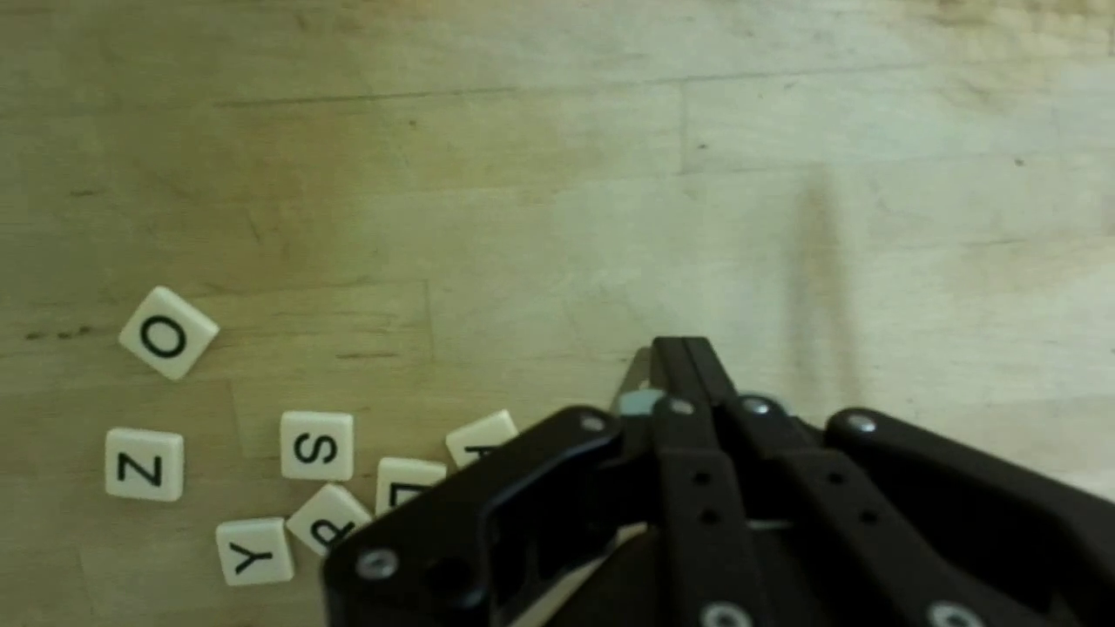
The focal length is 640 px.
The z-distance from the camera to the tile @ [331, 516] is seven inches.
